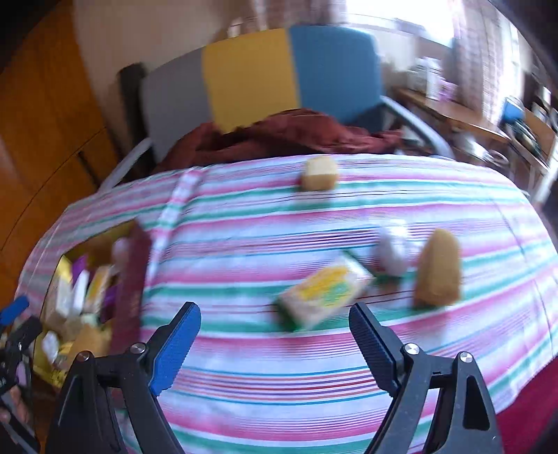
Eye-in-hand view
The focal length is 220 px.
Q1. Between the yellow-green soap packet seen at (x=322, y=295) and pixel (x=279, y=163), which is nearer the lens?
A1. the yellow-green soap packet seen at (x=322, y=295)

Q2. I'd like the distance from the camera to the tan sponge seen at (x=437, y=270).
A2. approx. 17.6 centimetres

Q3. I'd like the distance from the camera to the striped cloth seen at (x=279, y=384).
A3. approx. 17.5 centimetres

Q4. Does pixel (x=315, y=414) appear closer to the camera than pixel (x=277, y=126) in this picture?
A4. yes

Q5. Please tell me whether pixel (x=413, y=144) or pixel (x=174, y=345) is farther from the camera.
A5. pixel (x=413, y=144)

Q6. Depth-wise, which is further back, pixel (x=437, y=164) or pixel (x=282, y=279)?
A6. pixel (x=437, y=164)

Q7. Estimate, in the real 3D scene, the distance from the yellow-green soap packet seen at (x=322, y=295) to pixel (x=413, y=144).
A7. approx. 140.1 centimetres

